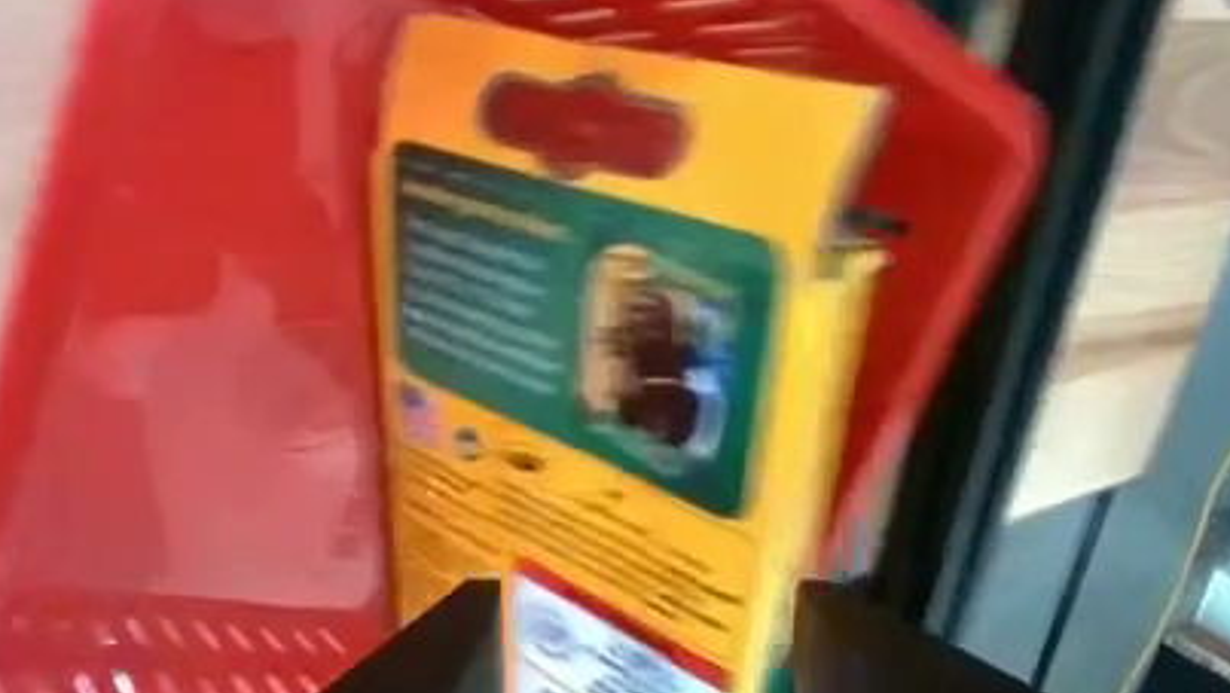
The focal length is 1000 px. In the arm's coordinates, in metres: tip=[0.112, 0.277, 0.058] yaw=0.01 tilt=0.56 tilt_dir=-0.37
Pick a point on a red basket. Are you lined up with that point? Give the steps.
Red basket: pixel (178, 370)
Spot straight below the gripper: (470, 428)
Error right in the picture ≈ -0.036 m
Error up in the picture ≈ 0.008 m
Picture right, in the arm's axes = (cos(yaw), sin(yaw)) = (cos(0.01), sin(0.01)) = (1.000, 0.010)
Picture up, in the arm's axes = (-sin(yaw), cos(yaw)) = (-0.010, 1.000)
Move = error right × picture right + error up × picture up = -0.036 × (1.000, 0.010) + 0.008 × (-0.010, 1.000) = (-0.036, 0.008) m
Target = tip + move = (0.112, 0.277) + (-0.036, 0.008) = (0.076, 0.285) m
Length of the move = √((-0.036)² + 0.008²) = 0.037 m
Lined up (within 0.02 m)? 0.037 ≥ 0.02, so no
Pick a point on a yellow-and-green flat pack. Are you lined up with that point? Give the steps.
Yellow-and-green flat pack: pixel (621, 435)
Spot straight below the gripper: (470, 428)
Error right in the picture ≈ 0.011 m
Error up in the picture ≈ 0.008 m
Picture right, in the arm's axes = (cos(yaw), sin(yaw)) = (cos(0.01), sin(0.01)) = (1.000, 0.010)
Picture up, in the arm's axes = (-sin(yaw), cos(yaw)) = (-0.010, 1.000)
Move = error right × picture right + error up × picture up = 0.011 × (1.000, 0.010) + 0.008 × (-0.010, 1.000) = (0.011, 0.008) m
Target = tip + move = (0.112, 0.277) + (0.011, 0.008) = (0.123, 0.285) m
Length of the move = √(0.011² + 0.008²) = 0.014 m
Lined up (within 0.02 m)? 0.014 < 0.02, so yes
